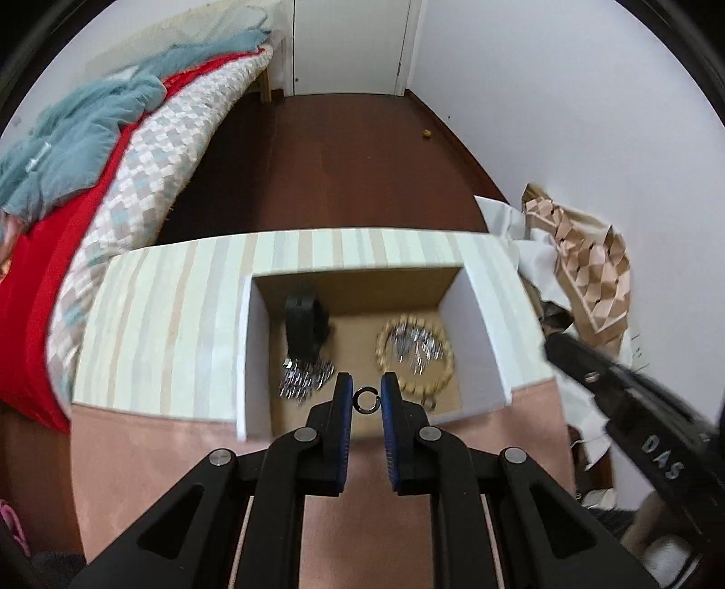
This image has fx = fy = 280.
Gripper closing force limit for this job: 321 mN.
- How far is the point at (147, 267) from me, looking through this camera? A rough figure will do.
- 27 centimeters
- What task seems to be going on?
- A gripper seems to be moving a small ring into or out of an open box of jewelry.
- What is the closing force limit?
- 321 mN
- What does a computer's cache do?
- It keeps frequently used data close at hand so it can be accessed faster.
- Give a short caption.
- Gripper holding a ring over a box
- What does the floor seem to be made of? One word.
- Wood
